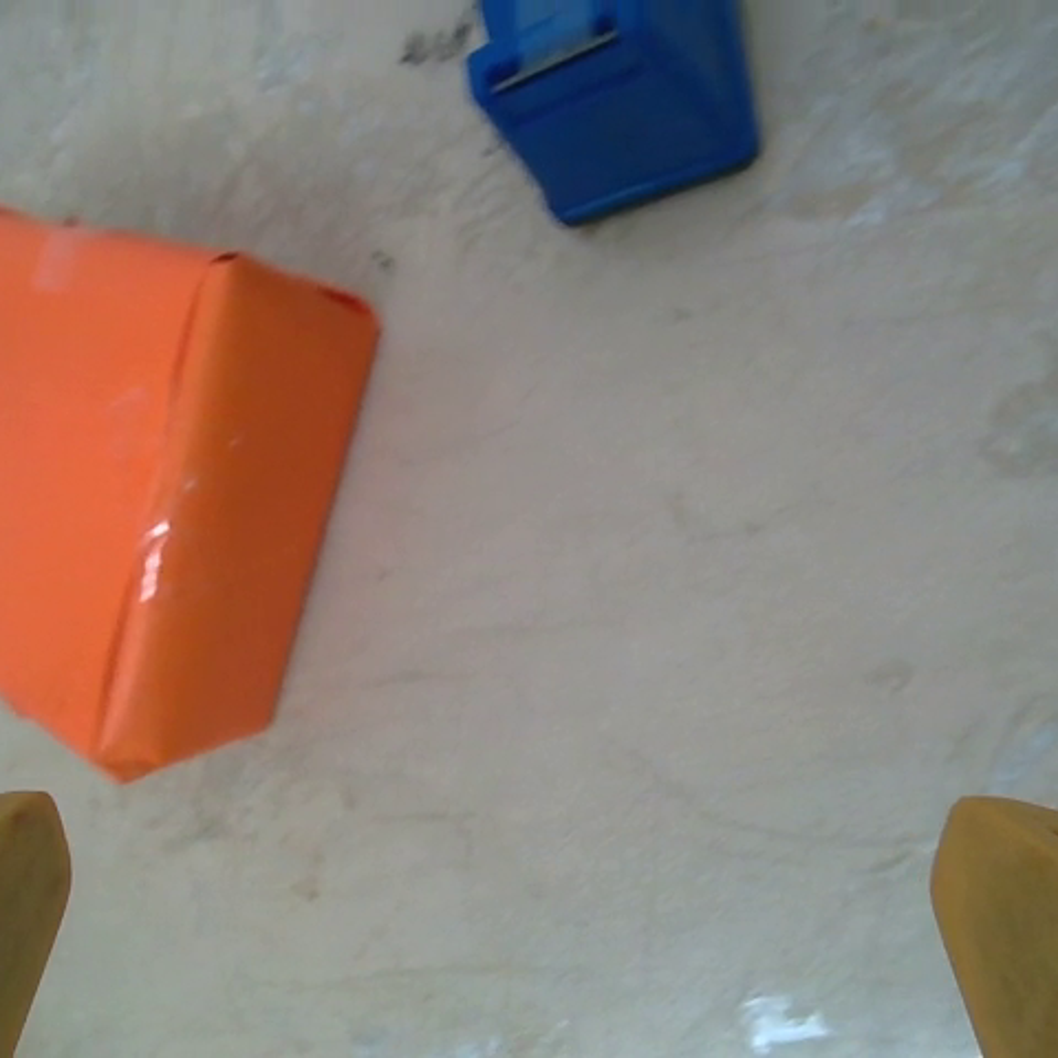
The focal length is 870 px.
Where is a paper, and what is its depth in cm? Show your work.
Position in the image: (104, 463)
Endpoints: (65, 740), (168, 242)
Apparent size = √((168 - 65)² + (740 - 242)²) = 509 px
Actual size ≈ 14.7 cm
Depth = focal length × actual size / apparent size = 870 × 14.7 / 509 = 25.1 cm
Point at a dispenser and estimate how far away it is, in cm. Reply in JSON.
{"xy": [620, 100], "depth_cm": 20.0}
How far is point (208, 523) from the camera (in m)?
0.252
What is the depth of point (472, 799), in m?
0.268
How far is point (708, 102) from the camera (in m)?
0.208
